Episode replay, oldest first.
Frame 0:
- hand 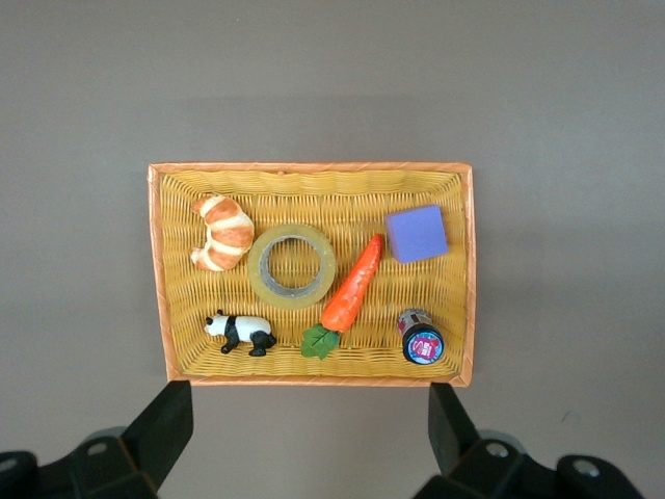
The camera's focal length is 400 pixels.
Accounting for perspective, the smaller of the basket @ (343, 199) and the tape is the tape.
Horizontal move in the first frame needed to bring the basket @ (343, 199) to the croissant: left.
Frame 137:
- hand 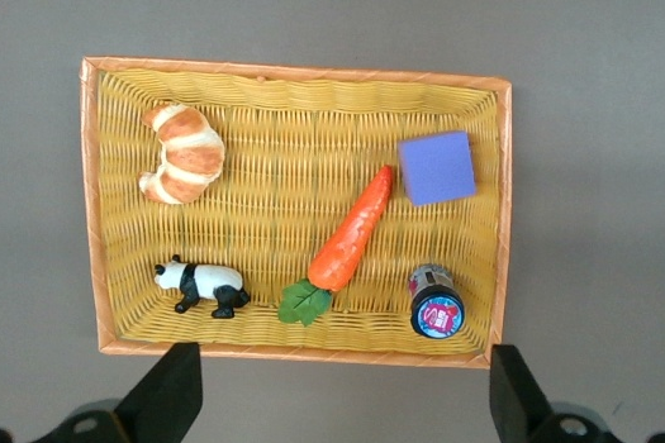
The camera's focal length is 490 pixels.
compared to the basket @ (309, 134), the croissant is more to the left in this shot.
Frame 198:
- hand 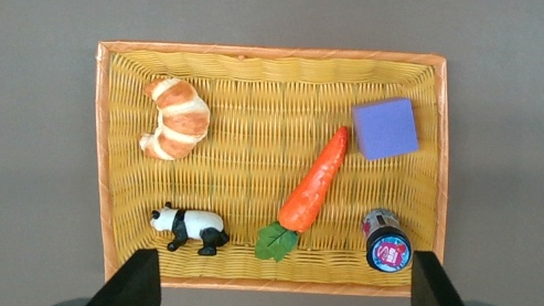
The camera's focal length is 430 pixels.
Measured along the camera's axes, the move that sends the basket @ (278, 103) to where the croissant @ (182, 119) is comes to 4 in to the left, 1 in down and 2 in back.
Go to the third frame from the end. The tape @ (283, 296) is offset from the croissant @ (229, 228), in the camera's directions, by 3 in to the right, 3 in down and 0 in forward.
